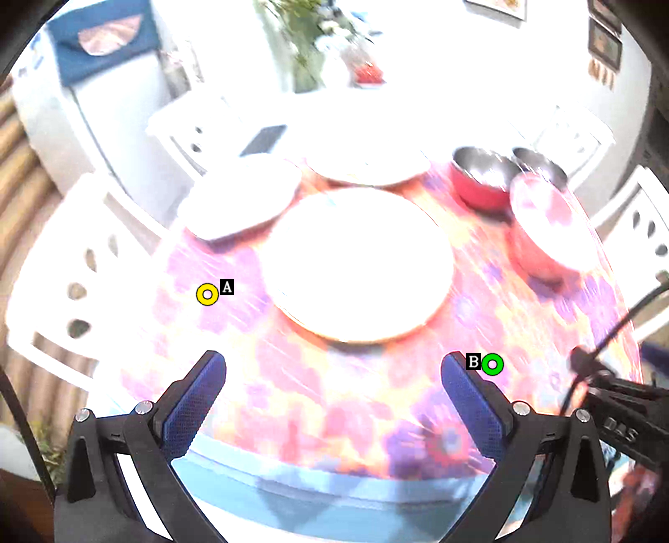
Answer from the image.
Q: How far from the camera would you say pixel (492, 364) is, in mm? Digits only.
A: 205
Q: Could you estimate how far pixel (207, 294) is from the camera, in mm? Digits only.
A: 286
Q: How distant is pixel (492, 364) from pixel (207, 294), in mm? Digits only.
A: 325
